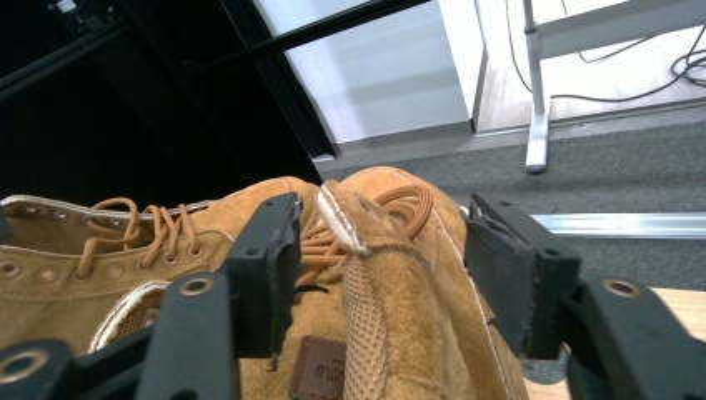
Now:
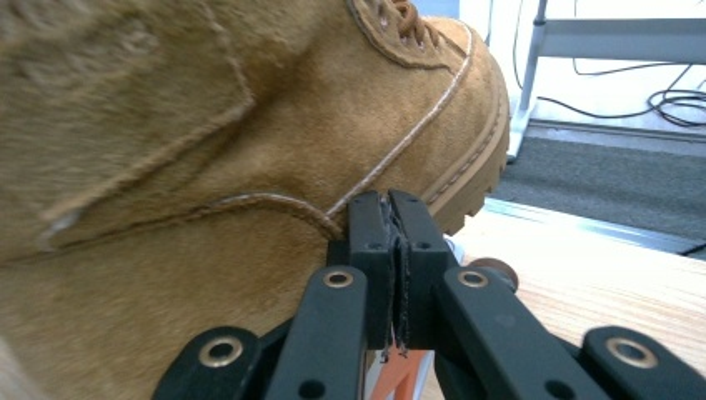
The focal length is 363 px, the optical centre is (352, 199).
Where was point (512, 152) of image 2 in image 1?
[538, 161]
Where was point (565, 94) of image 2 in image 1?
[578, 86]
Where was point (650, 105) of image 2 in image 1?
[674, 74]
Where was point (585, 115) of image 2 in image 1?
[607, 103]
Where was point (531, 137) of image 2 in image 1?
[556, 140]
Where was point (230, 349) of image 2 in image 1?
on the gripper
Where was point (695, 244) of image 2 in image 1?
out of view
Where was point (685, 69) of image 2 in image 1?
[701, 28]
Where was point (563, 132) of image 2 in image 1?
[588, 126]
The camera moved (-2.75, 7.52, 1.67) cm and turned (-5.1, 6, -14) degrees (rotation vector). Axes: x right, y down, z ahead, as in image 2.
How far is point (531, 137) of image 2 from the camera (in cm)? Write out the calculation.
Same point in image 1: (556, 140)
Lens distortion: small
With the camera's turn undone = (556, 140) rotated by (5.1, -6, 14) degrees = (522, 156)
Parallax in y = 156 − 137 = 19 px
Pixels from centre = 156 − 199 = -43 px
Depth = (focal length × move down − pixels from centre × move ahead) / parallax = (363 × 7.52 − (-43) × 1.67) / 19 = (2729.76 − (-71.81)) / 19 = 2801.57 / 19 = 147.5 cm
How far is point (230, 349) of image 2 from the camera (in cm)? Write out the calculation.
Same point in image 1: it moves with the camera, so can't triangulate
Depth by eye ≈ 5.8 cm
